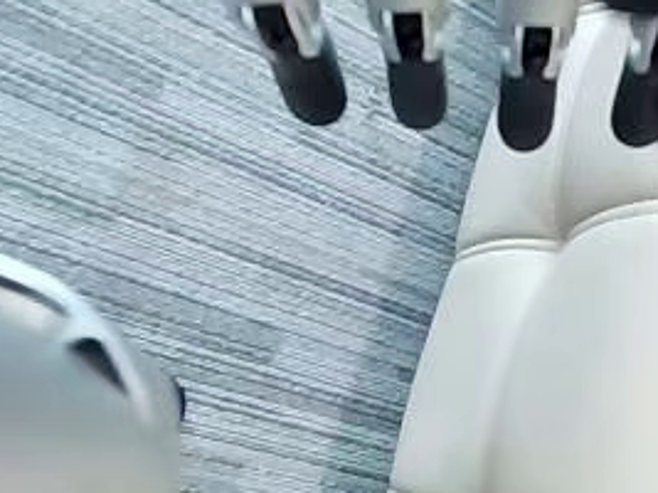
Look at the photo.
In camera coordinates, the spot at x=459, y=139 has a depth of 72 cm.
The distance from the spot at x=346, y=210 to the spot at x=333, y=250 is 4 cm.
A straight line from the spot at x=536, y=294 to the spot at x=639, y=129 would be 28 cm long.
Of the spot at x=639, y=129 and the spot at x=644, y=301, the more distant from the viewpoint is the spot at x=644, y=301.
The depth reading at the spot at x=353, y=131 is 69 cm.
